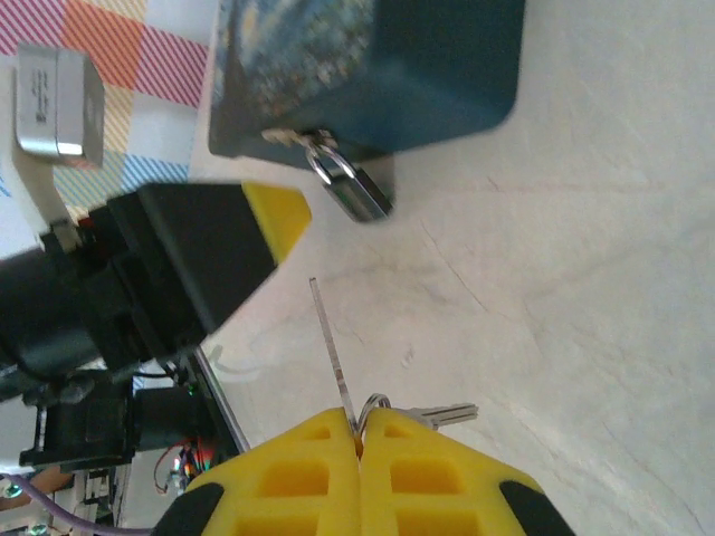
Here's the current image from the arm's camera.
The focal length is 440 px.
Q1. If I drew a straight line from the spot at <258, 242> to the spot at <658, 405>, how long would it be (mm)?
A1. roughly 140 millimetres

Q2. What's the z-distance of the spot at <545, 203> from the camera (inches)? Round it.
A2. Somewhere near 6 inches.

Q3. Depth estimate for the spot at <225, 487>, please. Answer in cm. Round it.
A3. 6 centimetres.

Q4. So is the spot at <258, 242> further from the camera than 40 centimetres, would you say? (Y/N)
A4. N

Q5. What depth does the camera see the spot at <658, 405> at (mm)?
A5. 127 millimetres or so.

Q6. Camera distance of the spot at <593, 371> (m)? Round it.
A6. Estimated at 0.14 metres.

